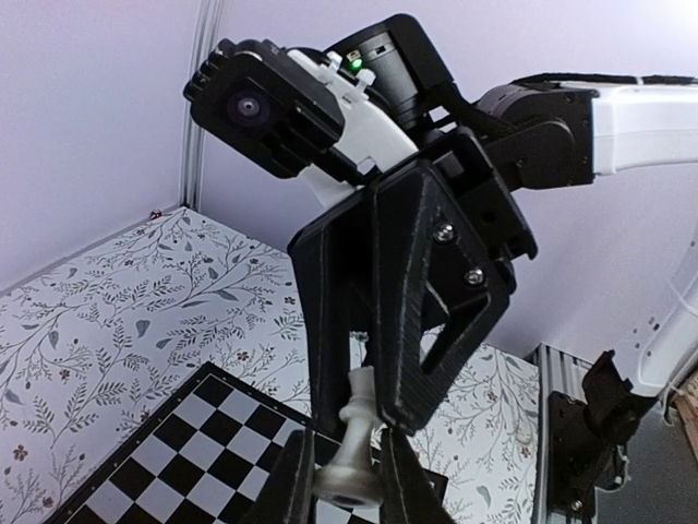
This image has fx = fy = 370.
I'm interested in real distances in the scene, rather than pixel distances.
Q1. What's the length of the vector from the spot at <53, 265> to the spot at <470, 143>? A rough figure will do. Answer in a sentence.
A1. The 3D distance between the spot at <53, 265> and the spot at <470, 143> comes to 58 centimetres.

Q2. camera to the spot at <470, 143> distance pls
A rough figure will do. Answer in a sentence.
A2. The spot at <470, 143> has a depth from the camera of 13 centimetres.

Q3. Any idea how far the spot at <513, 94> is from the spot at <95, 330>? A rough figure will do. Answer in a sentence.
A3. Taking depth into account, the spot at <513, 94> and the spot at <95, 330> are 48 centimetres apart.

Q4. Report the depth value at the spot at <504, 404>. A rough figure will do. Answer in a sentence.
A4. The photo places the spot at <504, 404> at a depth of 44 centimetres.

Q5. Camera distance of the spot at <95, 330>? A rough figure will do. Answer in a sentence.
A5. From where the picture was taken, the spot at <95, 330> is about 38 centimetres away.

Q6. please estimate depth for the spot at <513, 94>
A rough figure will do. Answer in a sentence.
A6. From the lens, the spot at <513, 94> is about 19 centimetres away.

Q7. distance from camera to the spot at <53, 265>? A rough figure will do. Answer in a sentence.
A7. From the lens, the spot at <53, 265> is about 44 centimetres away.

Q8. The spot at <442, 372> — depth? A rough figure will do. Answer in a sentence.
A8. In camera coordinates, the spot at <442, 372> has a depth of 10 centimetres.

